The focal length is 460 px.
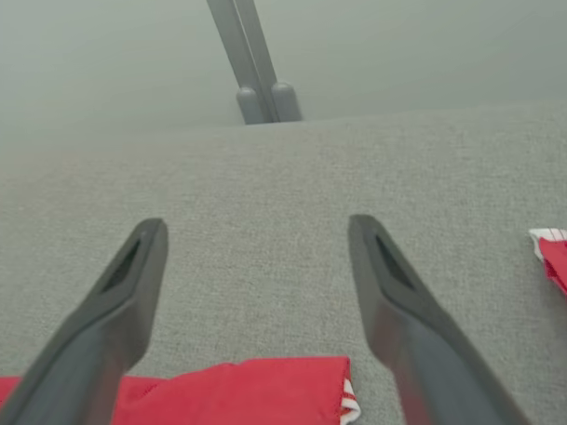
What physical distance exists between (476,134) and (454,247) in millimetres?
133

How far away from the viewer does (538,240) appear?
0.284 meters

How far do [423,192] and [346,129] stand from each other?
12.3cm

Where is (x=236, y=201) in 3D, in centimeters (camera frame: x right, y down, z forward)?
(-4.0, -1.0, 38.9)

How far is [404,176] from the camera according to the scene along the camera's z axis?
36.7 centimetres

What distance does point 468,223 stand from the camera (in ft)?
1.048

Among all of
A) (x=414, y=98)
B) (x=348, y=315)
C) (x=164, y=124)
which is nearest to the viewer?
(x=348, y=315)

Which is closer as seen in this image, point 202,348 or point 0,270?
point 202,348

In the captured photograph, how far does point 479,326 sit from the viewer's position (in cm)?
26.7

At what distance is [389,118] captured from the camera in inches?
17.65

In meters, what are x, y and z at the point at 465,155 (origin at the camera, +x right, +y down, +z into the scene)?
(0.143, -0.045, 0.372)

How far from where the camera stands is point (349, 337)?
0.279m

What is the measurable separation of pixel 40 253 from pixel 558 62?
0.714 m

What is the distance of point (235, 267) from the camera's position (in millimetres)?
335

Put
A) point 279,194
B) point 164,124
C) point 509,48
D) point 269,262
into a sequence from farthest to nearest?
point 164,124
point 509,48
point 279,194
point 269,262

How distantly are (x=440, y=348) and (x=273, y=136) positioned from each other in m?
0.406

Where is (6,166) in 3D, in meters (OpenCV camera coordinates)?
(-0.362, -0.059, 0.567)

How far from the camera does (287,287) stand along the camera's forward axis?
12.32 inches

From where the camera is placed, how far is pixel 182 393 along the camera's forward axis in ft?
0.845

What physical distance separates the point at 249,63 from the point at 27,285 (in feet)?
1.765

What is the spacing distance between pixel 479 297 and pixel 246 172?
0.724 ft

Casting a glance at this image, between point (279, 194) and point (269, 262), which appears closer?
point (269, 262)

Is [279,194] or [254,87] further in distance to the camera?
[254,87]
